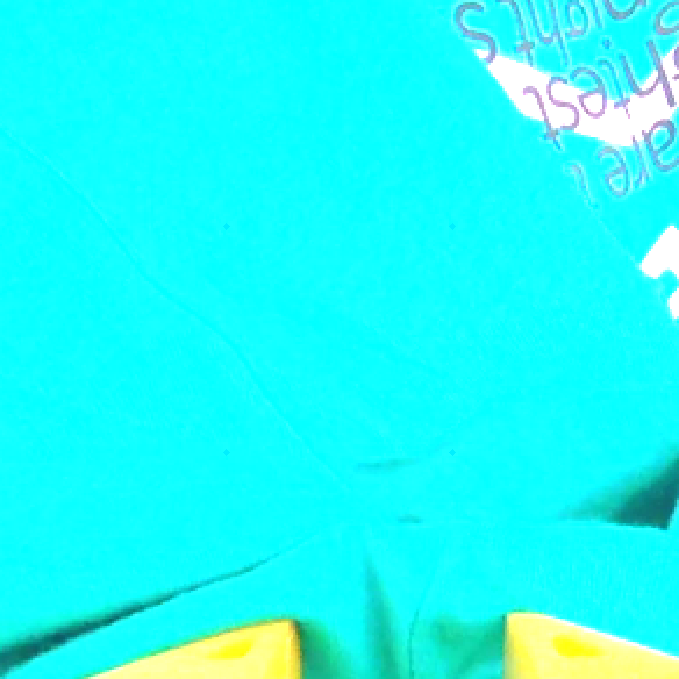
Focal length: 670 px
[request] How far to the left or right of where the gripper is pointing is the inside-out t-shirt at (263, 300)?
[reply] 1.8 cm to the left
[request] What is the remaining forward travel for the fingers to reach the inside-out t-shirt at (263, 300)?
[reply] approximately 1.6 cm
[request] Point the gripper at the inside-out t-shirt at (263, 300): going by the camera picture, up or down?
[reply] up
